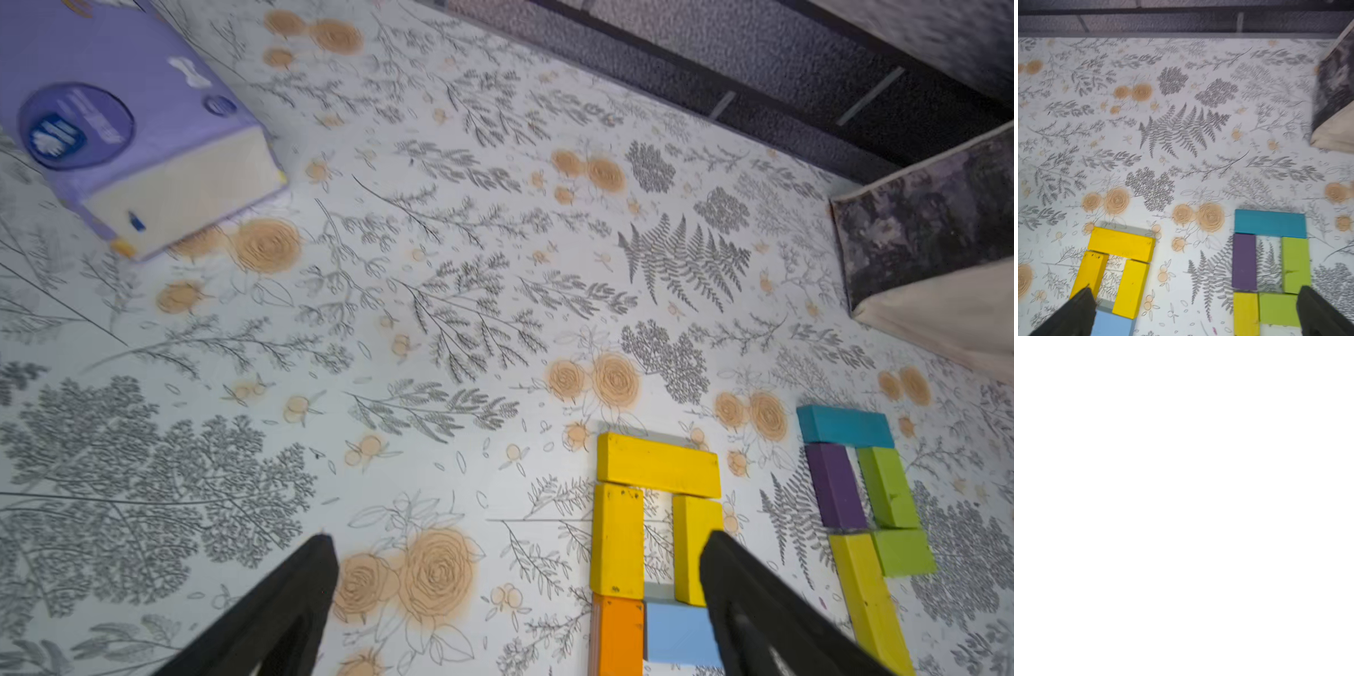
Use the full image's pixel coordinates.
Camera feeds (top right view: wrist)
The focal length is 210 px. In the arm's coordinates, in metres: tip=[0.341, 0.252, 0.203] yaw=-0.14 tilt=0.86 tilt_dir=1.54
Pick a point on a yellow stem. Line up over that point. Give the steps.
Yellow stem: pixel (1246, 327)
Where the gripper would land: (1211, 281)
Offset right in the image ≈ 0.039 m
Offset up in the image ≈ -0.044 m
Image right, in the arm's axes = (cos(yaw), sin(yaw)) = (cos(-0.14), sin(-0.14)) = (0.990, -0.140)
Image up, in the arm's axes = (-sin(yaw), cos(yaw)) = (0.140, 0.990)
Move = offset right × image right + offset up × image up = 0.039 × (0.990, -0.140) + (-0.044) × (0.140, 0.990) = (0.032, -0.049) m
Target = tip + move = (0.341, 0.252) + (0.032, -0.049) = (0.373, 0.203) m
Length of the move = √(0.032² + (-0.049)²) = 0.059 m
Lined up to begin with (within 0.02 m)? 0.059 ≥ 0.02, so no
